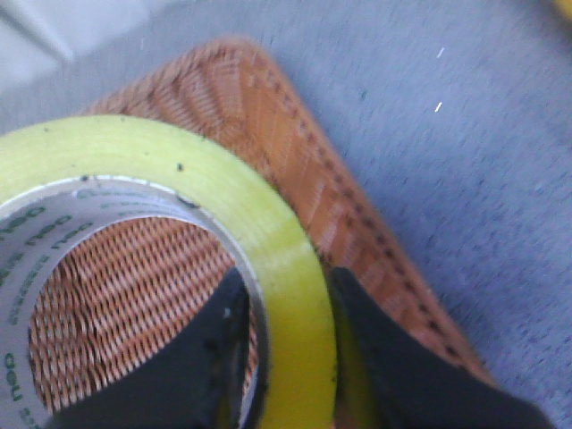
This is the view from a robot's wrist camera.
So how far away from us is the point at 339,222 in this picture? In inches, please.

Approx. 10.5 inches.

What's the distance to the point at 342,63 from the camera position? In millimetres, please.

Approx. 375 millimetres.

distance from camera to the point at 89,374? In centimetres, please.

Approx. 29.8 centimetres.

